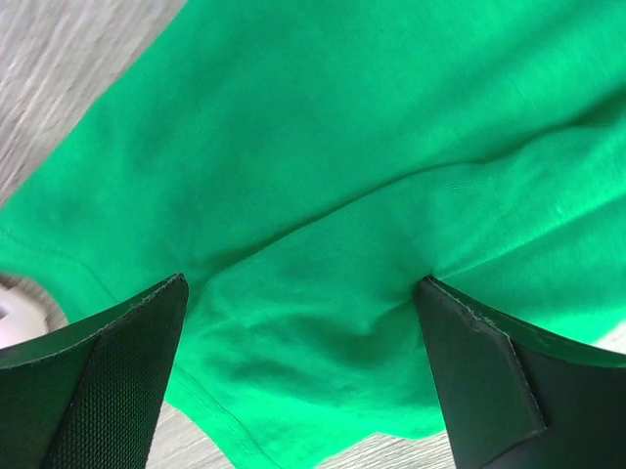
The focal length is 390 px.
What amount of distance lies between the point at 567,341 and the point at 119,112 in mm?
151

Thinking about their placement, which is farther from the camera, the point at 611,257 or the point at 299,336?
the point at 299,336

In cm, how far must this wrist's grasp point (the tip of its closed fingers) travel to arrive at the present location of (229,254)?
3.4

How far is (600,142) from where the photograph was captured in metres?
0.116

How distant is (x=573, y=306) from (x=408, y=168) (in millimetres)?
82

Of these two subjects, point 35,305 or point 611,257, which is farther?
point 35,305

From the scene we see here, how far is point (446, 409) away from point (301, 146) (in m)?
0.098

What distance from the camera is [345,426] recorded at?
0.626ft

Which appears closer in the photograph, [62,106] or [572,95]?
[572,95]

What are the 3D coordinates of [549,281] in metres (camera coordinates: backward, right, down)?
(-0.141, 0.087, 0.017)

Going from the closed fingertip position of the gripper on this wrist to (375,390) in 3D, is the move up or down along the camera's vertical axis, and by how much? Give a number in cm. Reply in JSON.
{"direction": "down", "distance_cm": 4.9}

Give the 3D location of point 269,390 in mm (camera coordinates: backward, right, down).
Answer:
(-180, -21, 72)

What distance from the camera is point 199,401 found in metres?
0.200

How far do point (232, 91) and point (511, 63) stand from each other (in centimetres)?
8.6

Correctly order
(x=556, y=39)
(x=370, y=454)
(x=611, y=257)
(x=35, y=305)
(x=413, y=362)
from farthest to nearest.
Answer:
(x=370, y=454) → (x=35, y=305) → (x=413, y=362) → (x=611, y=257) → (x=556, y=39)

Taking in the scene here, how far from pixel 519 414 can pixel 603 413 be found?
0.023 meters

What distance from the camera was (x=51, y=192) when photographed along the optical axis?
155 millimetres

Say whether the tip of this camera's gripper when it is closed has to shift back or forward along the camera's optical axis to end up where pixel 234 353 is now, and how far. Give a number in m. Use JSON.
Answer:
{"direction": "forward", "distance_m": 0.027}

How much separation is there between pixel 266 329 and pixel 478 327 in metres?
0.095

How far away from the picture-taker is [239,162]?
0.137 meters

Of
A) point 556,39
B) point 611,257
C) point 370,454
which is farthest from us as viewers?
point 370,454

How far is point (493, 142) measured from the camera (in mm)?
124

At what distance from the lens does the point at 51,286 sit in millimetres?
179

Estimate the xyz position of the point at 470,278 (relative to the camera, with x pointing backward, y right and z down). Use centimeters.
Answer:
(-14.5, 5.9, 1.6)

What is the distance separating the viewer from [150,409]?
113mm

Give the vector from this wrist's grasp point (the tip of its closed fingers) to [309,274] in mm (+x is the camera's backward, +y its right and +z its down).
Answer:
(0, 2, -4)

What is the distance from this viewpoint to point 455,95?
118mm
